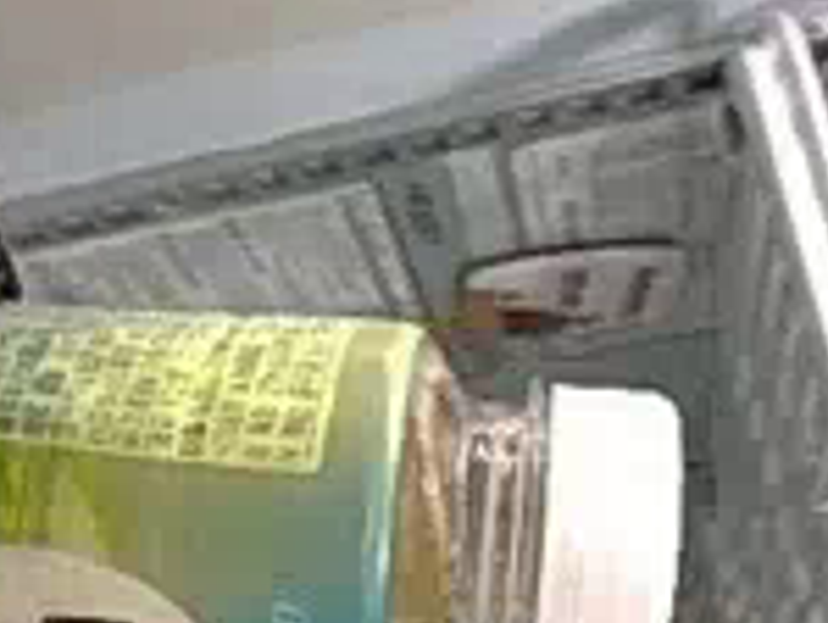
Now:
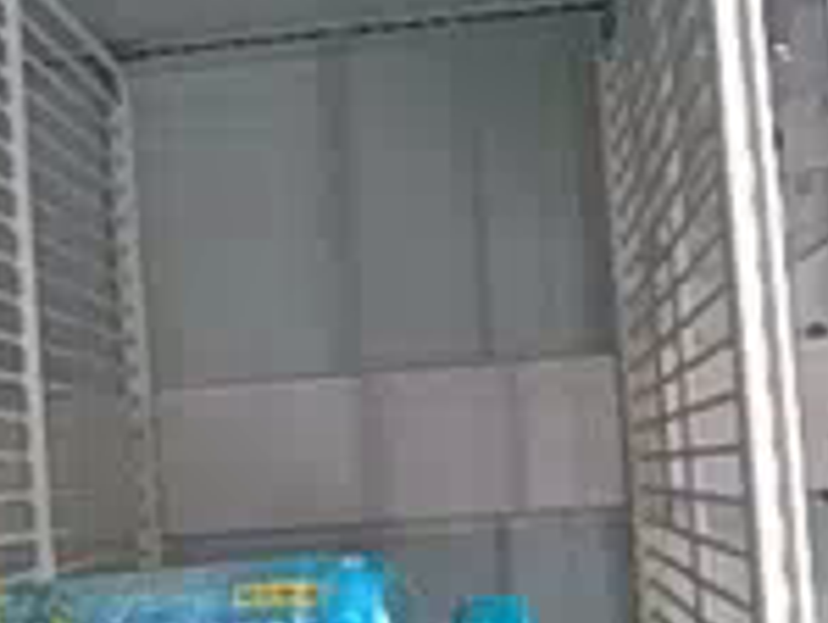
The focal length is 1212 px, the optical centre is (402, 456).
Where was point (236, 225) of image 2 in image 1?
out of view
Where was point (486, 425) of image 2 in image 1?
out of view
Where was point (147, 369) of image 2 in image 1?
out of view
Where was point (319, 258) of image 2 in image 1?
out of view
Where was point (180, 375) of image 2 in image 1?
out of view
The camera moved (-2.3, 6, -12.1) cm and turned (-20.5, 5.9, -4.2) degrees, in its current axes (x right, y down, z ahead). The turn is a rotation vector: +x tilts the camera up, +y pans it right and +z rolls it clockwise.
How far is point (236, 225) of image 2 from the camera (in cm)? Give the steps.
In image 1: out of view, so can't triangulate
Estimated depth: about 70.3 cm
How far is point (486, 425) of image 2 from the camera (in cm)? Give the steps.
In image 1: out of view, so can't triangulate
Estimated depth: about 67.8 cm
